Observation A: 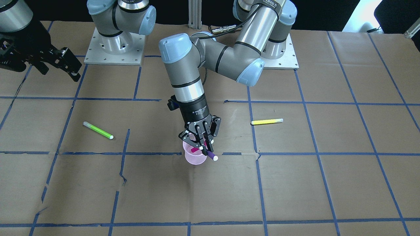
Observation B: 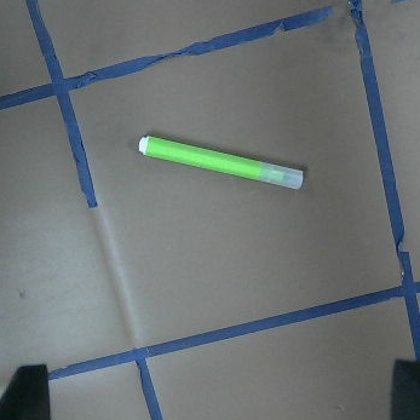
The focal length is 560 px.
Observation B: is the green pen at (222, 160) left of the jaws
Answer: No
